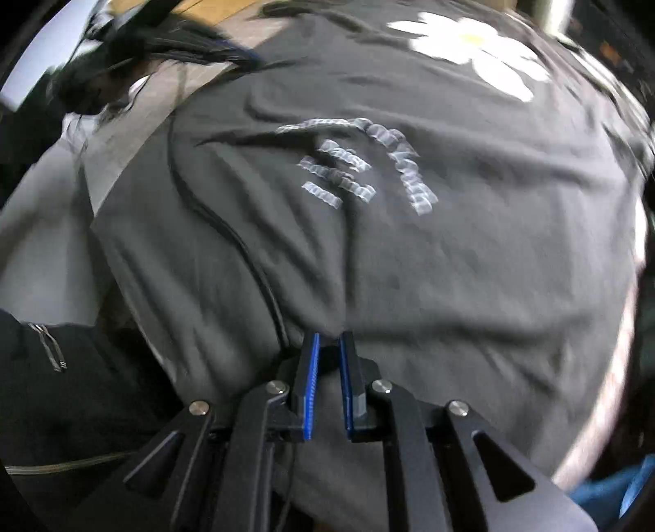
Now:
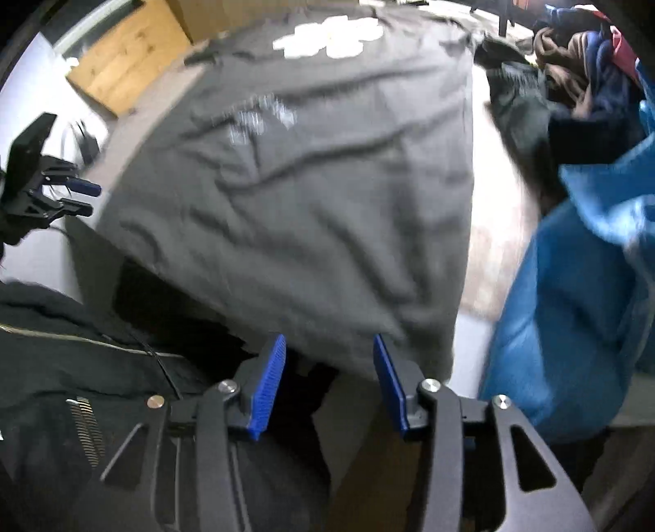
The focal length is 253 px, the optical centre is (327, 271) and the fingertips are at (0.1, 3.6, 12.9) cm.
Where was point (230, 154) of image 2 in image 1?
[301, 229]
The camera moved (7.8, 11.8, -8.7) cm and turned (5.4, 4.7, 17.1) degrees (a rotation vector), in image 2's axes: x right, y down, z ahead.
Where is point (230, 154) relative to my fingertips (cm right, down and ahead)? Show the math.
In image 1: (301, 229)
Lens distortion: too large to triangulate
Estimated depth ≈ 24.3 cm
Right of the camera ≈ -10.7 cm
Down from the camera ≈ -12.9 cm
From the fingertips = (right, down, depth) - fingertips = (-10.7, -12.9, 24.3) - (0.1, 3.6, 12.9) = (-10.8, -16.5, 11.4) cm
Between the fingers? no
